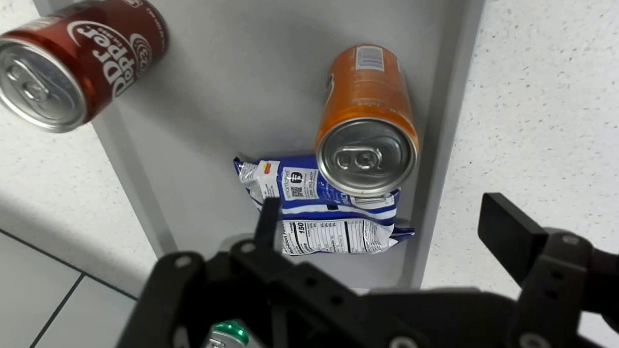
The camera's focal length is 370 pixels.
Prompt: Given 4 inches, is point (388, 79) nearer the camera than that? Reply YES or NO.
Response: NO

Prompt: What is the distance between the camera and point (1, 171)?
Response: Depth: 398 millimeters.

